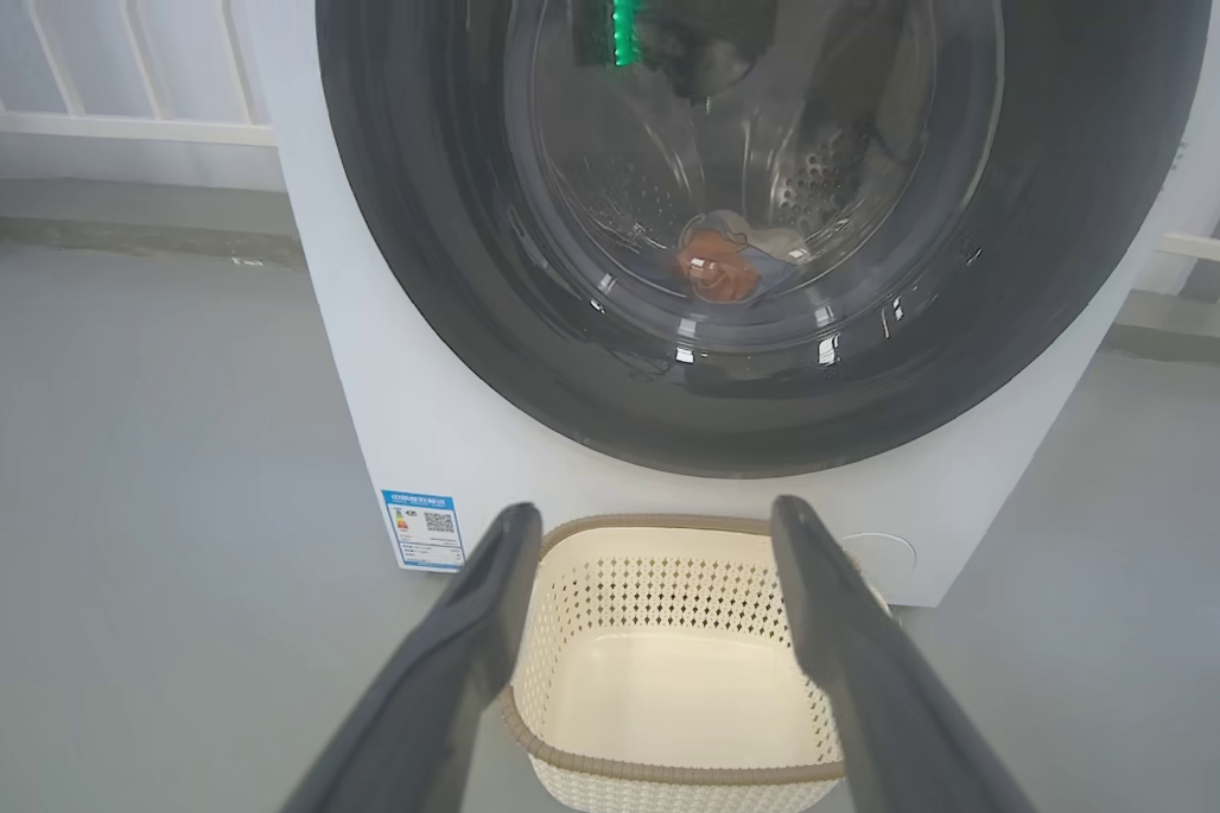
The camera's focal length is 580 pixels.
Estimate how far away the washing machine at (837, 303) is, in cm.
40.5
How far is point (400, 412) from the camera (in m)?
0.45
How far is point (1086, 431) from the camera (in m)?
0.93
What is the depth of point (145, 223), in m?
0.98
